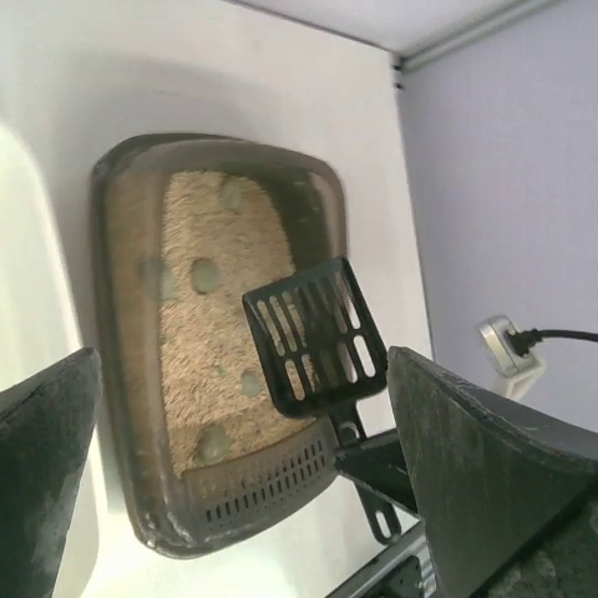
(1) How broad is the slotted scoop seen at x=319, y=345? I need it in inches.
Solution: 3.9in.
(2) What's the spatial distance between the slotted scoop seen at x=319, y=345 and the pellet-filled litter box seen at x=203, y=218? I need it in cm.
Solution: 17.4cm.
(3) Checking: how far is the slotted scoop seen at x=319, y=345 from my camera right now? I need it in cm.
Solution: 40.5cm.
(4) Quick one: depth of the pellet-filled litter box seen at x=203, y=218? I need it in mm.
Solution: 480mm.
